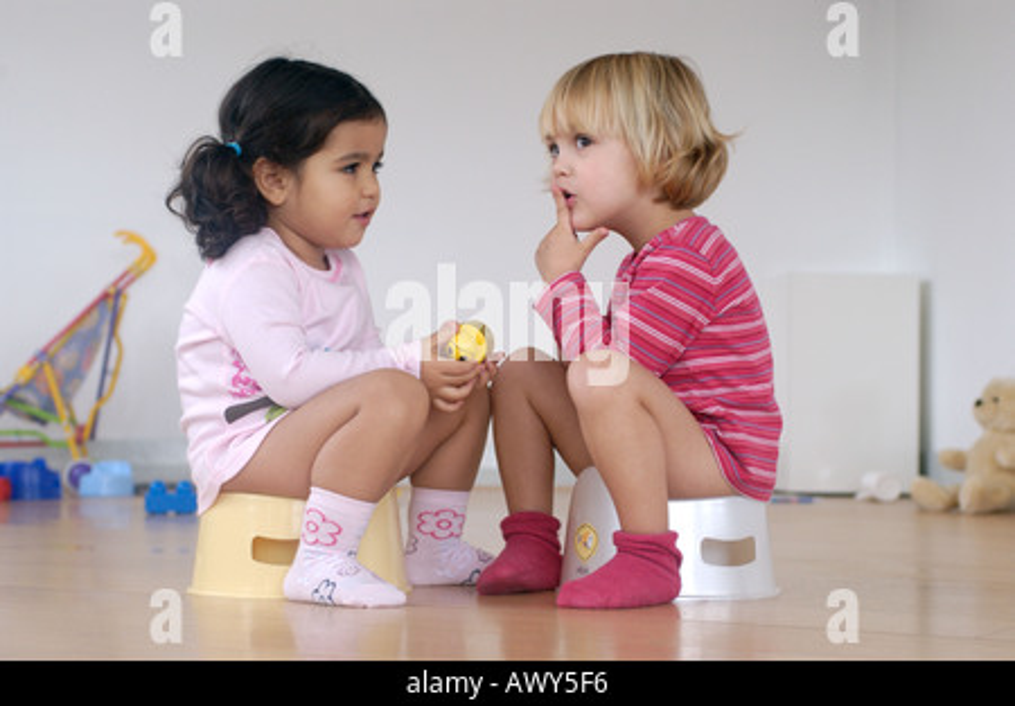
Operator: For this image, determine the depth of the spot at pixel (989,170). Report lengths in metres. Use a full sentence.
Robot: The estimated depth of the spot at pixel (989,170) from the camera is 4.190 metres.
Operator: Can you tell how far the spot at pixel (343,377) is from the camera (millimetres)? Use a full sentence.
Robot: The estimated depth of the spot at pixel (343,377) from the camera is 2233 millimetres.
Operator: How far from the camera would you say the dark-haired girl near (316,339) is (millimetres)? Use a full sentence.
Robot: Relative to the camera, the dark-haired girl near (316,339) sits at a depth of 2325 millimetres.
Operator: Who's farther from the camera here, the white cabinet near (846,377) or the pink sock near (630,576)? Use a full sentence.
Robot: Of the pair the white cabinet near (846,377) and the pink sock near (630,576), the one farther out is the white cabinet.
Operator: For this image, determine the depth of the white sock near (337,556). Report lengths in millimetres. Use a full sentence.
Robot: The range from the camera to the white sock near (337,556) is 2169 millimetres.
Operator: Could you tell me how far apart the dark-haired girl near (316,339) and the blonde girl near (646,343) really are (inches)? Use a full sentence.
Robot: In the real scene, the dark-haired girl near (316,339) and the blonde girl near (646,343) are separated by 14.8 inches, point to point.
